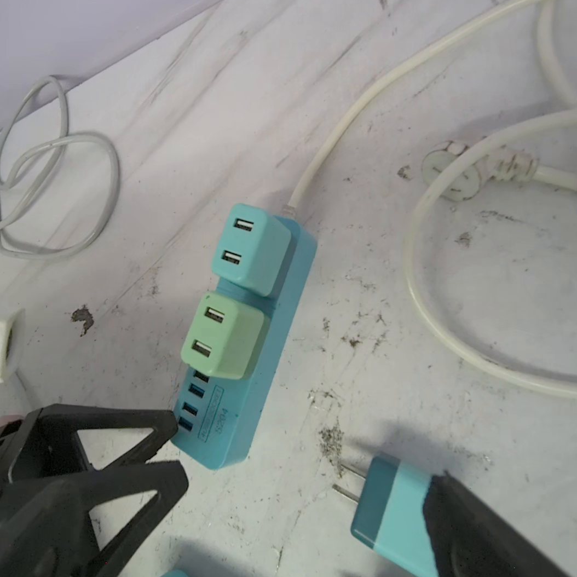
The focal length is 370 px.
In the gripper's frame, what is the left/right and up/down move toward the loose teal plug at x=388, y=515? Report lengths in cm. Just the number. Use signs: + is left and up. [-7, -9]
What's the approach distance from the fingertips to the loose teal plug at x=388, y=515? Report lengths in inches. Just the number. 2
